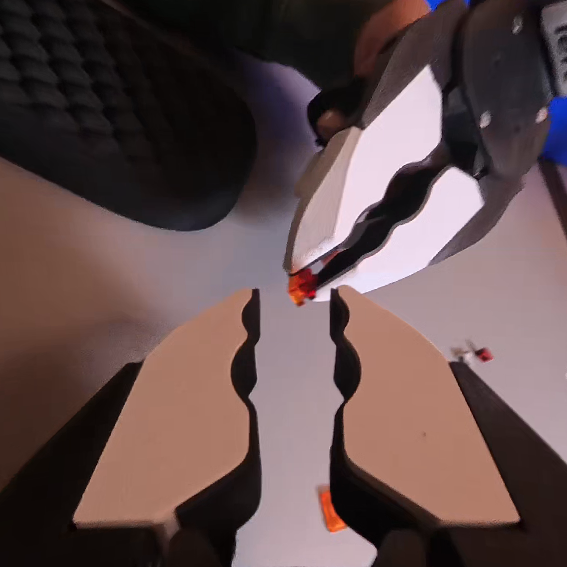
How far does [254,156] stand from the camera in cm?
26.1

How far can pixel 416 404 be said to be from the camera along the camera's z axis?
8.0 centimetres

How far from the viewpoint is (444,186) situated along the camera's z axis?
17.2 centimetres

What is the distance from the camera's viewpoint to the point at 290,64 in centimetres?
27.2

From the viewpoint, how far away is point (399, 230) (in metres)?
0.162

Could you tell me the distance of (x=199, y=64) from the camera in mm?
268

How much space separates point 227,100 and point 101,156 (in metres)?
0.097

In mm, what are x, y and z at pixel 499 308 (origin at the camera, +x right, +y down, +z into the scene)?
(176, 21, 323)

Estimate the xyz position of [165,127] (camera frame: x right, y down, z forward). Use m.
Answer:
(-0.061, -0.081, 0.227)

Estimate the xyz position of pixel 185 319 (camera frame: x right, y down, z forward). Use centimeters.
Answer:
(-4.5, 1.8, 19.5)

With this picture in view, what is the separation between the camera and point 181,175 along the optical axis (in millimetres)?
215

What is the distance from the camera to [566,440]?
27.7 centimetres

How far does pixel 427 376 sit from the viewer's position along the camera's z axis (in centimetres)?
8.8
